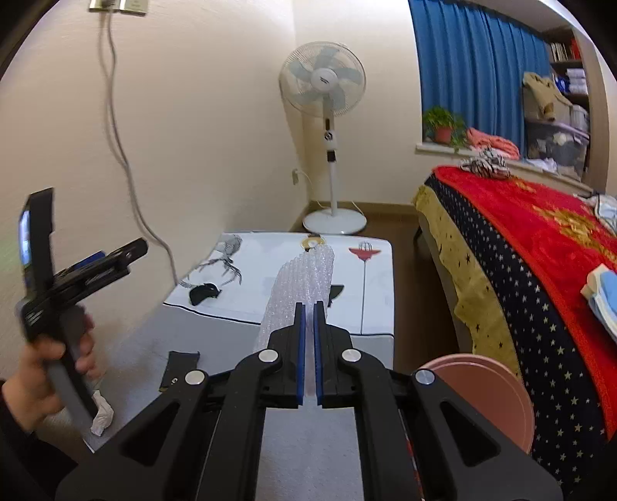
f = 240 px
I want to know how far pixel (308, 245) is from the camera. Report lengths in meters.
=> approx. 0.603 meters
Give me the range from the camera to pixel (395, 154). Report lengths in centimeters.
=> approx. 137.2 centimeters
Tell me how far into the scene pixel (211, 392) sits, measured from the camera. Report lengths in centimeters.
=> approx. 6.6 centimeters
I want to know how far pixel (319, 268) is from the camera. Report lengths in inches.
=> approx. 7.2 inches
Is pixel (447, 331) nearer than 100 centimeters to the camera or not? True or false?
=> true
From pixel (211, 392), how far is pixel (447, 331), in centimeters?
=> approx. 91.0 centimeters
